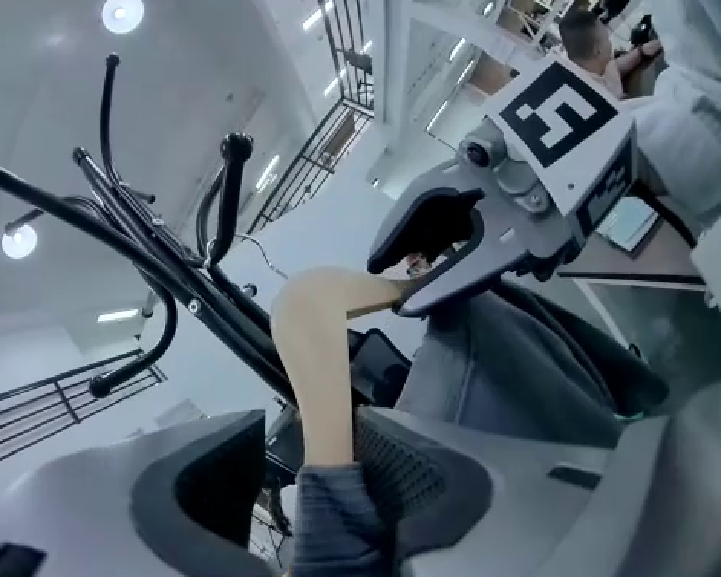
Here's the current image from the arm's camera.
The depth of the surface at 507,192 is 13.8 centimetres.
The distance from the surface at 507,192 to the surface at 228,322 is 21.3 centimetres.
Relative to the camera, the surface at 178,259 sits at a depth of 15.7 centimetres.
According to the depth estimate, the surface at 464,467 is 4.8 centimetres from the camera.
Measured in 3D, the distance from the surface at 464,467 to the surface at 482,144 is 16.4 centimetres.
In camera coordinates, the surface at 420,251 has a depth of 20.1 centimetres.
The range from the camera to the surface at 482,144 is 12.9 centimetres.
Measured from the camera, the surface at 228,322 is 15.2 centimetres away.
